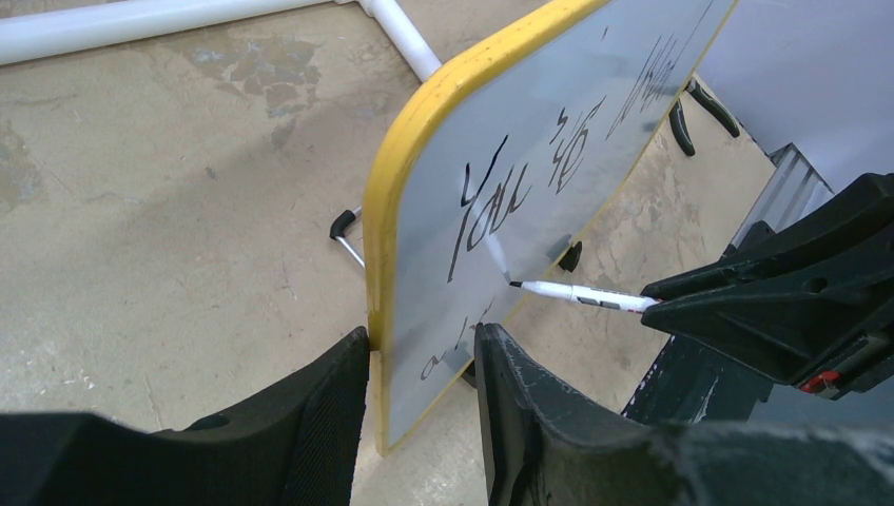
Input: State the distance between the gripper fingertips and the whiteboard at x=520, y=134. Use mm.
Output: Around 68 millimeters, I'd say.
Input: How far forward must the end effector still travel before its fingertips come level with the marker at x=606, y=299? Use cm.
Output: Approximately 7.2 centimeters.
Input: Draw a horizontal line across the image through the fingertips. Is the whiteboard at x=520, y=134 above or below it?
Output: The whiteboard at x=520, y=134 appears above the fingertips in the image.
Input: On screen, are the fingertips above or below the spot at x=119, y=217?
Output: In the picture, the fingertips are below the spot at x=119, y=217.
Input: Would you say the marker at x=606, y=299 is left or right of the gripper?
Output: From what I can see, right.
